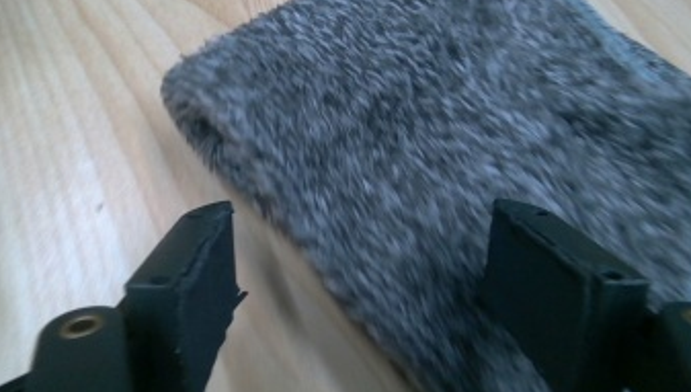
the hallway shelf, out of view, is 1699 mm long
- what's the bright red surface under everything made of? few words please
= it's not red, it's light tan wood
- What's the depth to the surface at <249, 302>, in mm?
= 112
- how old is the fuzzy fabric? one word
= unknown
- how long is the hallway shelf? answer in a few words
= 1699 mm long
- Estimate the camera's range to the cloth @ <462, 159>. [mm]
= 125
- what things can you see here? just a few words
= fuzzy cloth, wooden surface, gripper fingers
